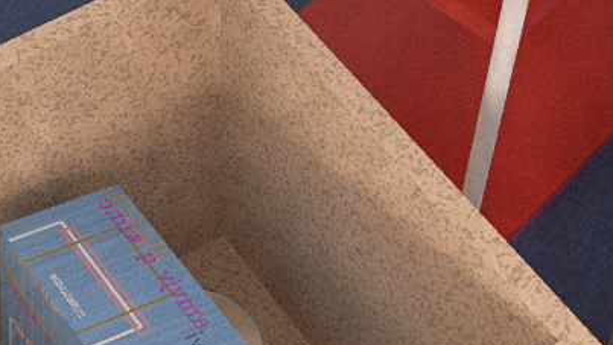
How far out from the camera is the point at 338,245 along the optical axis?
70.4 centimetres

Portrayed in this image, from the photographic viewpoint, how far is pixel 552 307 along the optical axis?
0.57 metres

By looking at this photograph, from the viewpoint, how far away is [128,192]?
0.76 m

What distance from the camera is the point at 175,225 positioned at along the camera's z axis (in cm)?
80.7

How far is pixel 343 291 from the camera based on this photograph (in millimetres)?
727

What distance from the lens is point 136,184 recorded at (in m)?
0.76

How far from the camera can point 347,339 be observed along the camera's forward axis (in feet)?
2.47

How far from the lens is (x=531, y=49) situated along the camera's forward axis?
927mm
